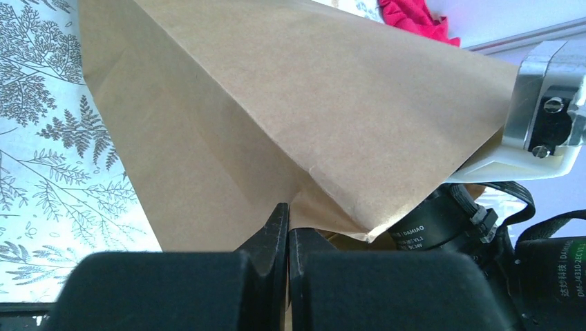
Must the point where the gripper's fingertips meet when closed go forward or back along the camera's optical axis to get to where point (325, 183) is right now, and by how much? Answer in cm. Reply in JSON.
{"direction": "back", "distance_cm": 3.9}

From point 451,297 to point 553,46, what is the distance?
5.86 inches

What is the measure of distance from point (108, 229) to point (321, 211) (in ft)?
0.940

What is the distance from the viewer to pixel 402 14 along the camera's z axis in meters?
0.625

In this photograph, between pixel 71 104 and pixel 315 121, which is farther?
pixel 71 104

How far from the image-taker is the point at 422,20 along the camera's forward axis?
2.210 feet

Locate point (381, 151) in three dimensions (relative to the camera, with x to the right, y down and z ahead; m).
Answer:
(0.036, -0.007, 0.124)

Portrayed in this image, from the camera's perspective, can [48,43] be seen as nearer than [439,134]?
No

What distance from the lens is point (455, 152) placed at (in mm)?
126

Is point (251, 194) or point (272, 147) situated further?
point (251, 194)

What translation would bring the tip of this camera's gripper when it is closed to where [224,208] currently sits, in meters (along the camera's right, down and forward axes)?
(-0.036, 0.003, 0.014)

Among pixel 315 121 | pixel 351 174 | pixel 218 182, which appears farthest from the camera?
pixel 218 182

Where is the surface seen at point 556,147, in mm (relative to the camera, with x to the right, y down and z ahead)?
(103, -8, 115)

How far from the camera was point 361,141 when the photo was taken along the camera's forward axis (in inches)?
5.02

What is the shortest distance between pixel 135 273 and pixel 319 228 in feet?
0.290

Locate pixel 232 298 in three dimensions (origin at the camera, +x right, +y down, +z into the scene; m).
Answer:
(-0.007, 0.014, 0.031)

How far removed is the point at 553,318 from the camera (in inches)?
5.31

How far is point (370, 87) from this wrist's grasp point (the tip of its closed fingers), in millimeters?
75

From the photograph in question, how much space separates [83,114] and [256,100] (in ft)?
0.794

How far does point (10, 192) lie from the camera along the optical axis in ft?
0.848

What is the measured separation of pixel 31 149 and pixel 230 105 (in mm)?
241

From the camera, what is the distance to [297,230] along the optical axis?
4.11 inches

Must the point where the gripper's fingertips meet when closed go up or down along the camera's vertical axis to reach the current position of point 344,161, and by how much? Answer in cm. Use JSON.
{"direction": "up", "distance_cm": 2.1}

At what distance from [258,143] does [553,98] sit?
117 mm

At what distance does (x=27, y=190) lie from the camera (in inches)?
10.48

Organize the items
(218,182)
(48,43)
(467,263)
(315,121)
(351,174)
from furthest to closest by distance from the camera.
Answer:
(48,43) > (218,182) > (315,121) > (351,174) > (467,263)

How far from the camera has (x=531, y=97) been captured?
0.115m
